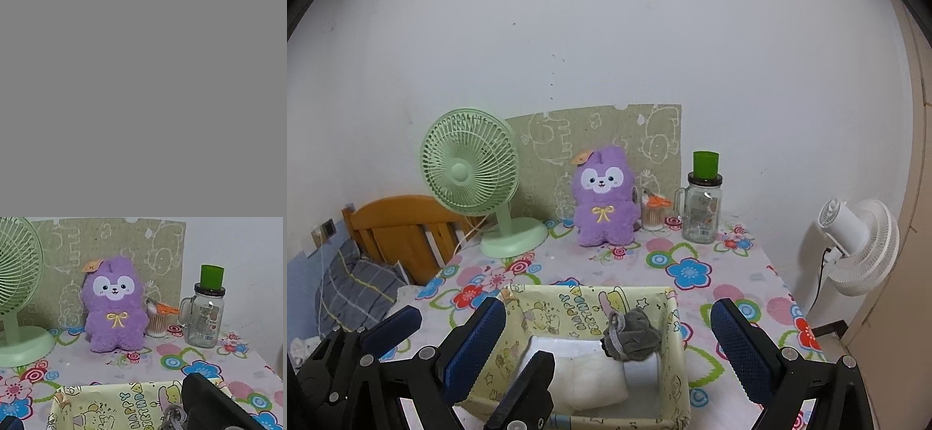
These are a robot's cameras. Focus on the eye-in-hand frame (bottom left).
Say how far the purple plush toy near (114, 305) is from the cotton-swab holder near (159, 321).
A: 0.13 meters
B: 0.07 meters
C: 0.04 meters
-> A
Tell me the width of the purple plush toy near (114, 305) in the real world.
A: 0.53 meters
B: 0.21 meters
C: 0.34 meters
D: 0.14 meters
-> D
Give the depth of the cotton-swab holder near (159, 321) relative to the camera.
A: 0.57 meters
B: 0.30 meters
C: 1.10 meters
-> A
